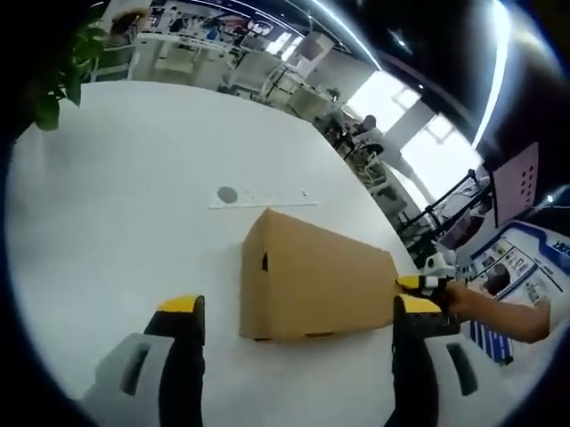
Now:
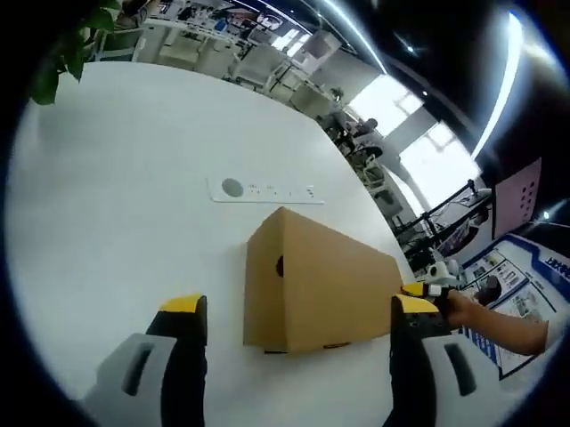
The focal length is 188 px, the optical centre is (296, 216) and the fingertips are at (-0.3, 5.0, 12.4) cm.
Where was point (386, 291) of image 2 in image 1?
[380, 285]
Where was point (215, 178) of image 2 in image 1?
[210, 187]
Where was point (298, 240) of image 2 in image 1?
[285, 239]
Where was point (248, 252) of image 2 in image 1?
[243, 251]
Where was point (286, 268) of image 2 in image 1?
[270, 263]
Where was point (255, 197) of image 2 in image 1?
[249, 202]
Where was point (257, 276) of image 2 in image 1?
[251, 273]
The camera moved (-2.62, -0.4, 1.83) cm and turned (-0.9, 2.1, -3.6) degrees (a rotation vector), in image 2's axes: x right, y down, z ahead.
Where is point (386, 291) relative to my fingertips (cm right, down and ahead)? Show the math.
Same point in image 1: (380, 285)
Lens distortion: too large to triangulate
Depth by eye: about 26.1 cm
Right of the camera: about 14.5 cm
Down from the camera: about 12.0 cm
From the fingertips = (right, down, depth) - fingertips = (14.5, 12.0, 26.1) - (-0.3, 5.0, 12.4) = (14.8, 7.0, 13.7) cm
Would the fingertips close on that exact spot? no
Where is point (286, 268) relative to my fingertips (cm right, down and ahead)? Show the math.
Same point in image 1: (270, 263)
Lens distortion: small
With the camera's turn undone = (270, 263) rotated by (0.9, -2.1, 3.6) degrees = (260, 258)
Parallax in x = 260 - 286 = -26 px
Pixels from centre = 260 - 296 = -36 px
Depth = (focal length * move right - pixels from centre * move ahead) / parallax = (188 * (-2.62) - (-36) * 1.83) / (-26) = (-492.56 - (-65.88)) / (-26) = -426.68 / (-26) = 16.4 cm
Right of the camera = (x - centre x) * depth / focal length = (286 - 296) * 16.4 / 188 = -0.9 cm
Down from the camera = (y - centre y) * depth / focal length = (268 - 216) * 16.4 / 188 = 4.5 cm
From the fingertips = (right, down, depth) - fingertips = (-0.9, 4.5, 16.4) - (-0.3, 5.0, 12.4) = (-0.6, -0.5, 4.0) cm
Would the fingertips close on that exact spot? no
